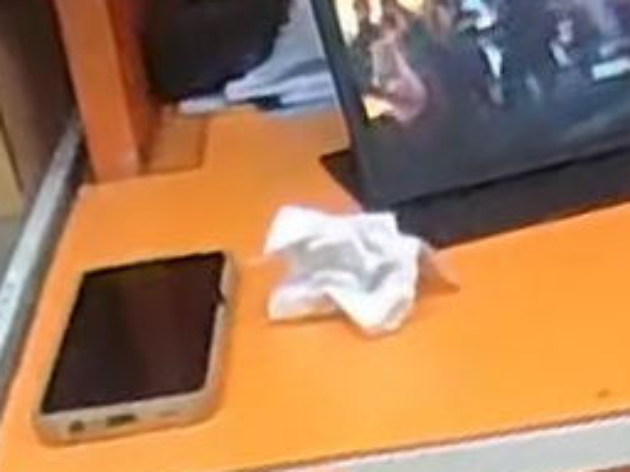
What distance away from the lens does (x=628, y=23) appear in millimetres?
1000

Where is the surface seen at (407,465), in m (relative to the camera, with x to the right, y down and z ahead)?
(0.037, 0.093, 0.717)

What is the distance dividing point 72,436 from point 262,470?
0.09m

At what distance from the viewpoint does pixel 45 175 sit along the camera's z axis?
1046mm

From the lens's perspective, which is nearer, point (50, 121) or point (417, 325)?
point (417, 325)

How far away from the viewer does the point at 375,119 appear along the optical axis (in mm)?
958

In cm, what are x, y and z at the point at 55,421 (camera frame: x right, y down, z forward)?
(-10.8, 7.8, 76.0)

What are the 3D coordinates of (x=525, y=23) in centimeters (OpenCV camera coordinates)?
(11.8, -12.0, 98.9)

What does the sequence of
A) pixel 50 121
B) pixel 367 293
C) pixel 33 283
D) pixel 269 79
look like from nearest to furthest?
pixel 367 293 < pixel 33 283 < pixel 50 121 < pixel 269 79

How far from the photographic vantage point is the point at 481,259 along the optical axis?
2.821 ft

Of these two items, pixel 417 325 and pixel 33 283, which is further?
pixel 33 283

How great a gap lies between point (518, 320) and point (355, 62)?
21.2cm

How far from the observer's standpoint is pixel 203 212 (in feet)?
3.19

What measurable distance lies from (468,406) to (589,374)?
0.06m

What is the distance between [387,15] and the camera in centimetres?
97.1

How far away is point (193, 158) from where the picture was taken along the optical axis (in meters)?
1.07

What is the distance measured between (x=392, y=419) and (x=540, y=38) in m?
0.33

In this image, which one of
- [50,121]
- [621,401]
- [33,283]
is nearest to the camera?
[621,401]

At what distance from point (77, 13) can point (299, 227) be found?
0.906ft

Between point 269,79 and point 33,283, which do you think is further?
point 269,79

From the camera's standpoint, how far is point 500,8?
3.234ft

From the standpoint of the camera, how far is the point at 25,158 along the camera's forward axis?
1.03 meters

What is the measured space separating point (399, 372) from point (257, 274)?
0.11m
